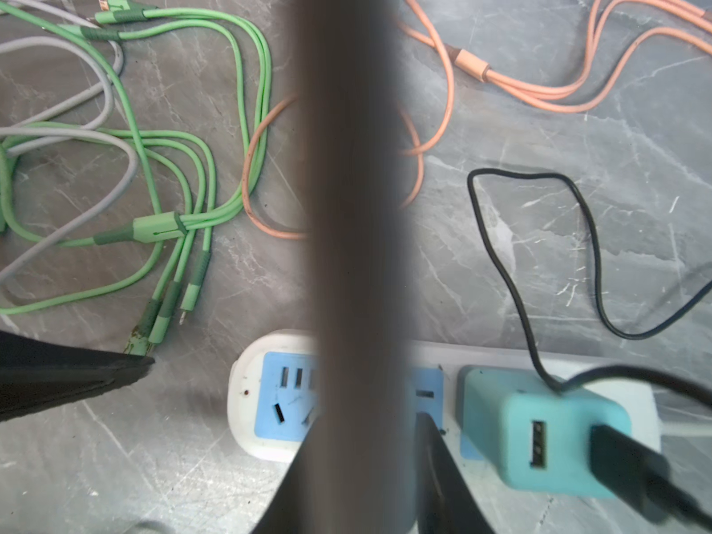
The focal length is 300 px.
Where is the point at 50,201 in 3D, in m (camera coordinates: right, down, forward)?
(-0.184, -0.037, 0.192)

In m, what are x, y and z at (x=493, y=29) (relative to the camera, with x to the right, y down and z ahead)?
(0.094, -0.150, 0.194)

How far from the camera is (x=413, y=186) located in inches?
7.06

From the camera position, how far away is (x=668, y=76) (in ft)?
0.59

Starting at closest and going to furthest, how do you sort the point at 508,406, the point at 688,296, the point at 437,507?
the point at 437,507, the point at 508,406, the point at 688,296

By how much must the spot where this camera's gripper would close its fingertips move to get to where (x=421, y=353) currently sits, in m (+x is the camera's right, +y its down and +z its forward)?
(0.025, -0.011, 0.046)

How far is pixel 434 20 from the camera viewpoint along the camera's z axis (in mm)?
198

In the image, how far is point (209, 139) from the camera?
0.19 meters

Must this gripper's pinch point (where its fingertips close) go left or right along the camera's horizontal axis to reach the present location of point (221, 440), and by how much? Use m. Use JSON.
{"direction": "left", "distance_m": 0.076}

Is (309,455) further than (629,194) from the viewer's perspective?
No

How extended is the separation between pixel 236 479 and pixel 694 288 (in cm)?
27.0

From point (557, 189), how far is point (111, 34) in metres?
0.30

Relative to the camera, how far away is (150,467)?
0.538ft

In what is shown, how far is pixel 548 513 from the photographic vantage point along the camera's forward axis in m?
0.15

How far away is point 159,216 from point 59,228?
0.252 feet

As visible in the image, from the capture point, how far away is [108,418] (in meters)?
0.17

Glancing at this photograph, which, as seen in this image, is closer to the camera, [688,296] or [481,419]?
[481,419]

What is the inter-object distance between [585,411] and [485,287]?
8.6 cm

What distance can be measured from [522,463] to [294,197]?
6.27 inches

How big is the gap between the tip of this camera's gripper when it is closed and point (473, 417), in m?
0.04

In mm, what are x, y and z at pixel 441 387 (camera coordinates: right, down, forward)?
(37, 49, 130)

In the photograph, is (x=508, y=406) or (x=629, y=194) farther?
(x=629, y=194)

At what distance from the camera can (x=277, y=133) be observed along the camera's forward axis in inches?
7.51

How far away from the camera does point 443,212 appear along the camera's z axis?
17.6 cm

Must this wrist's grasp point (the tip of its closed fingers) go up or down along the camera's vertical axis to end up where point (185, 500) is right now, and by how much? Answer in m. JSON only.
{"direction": "down", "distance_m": 0.062}

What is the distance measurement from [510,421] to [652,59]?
247mm

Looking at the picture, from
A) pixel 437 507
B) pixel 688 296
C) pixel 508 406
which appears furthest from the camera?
pixel 688 296
